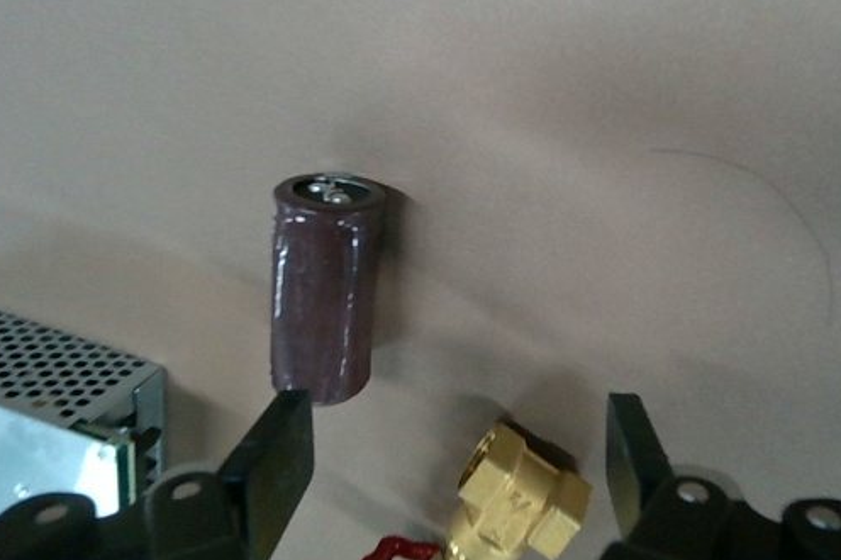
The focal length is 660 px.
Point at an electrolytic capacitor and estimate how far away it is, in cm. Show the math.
Pixel: (326, 289)
Endpoints: (325, 404), (331, 174)
Size in pixels = sqrt((331 - 325)^2 + (404 - 174)^2) = 230 px
Real size: about 6.7 cm
Distance = focal length * real size / size in pixels = 660 * 6.7 / 230 = 19.2 cm
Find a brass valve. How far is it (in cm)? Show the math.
Pixel: (519, 504)
Endpoints: (458, 491), (567, 545)
Size in pixels = sqrt((567 - 458)^2 + (545 - 491)^2) = 122 px
Real size: about 3.4 cm
Distance = focal length * real size / size in pixels = 660 * 3.4 / 122 = 18.4 cm
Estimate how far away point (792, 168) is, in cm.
16.3
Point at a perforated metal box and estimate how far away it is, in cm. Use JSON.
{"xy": [36, 414], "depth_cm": 20.2}
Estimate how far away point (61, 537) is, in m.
0.098
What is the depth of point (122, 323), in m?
0.231
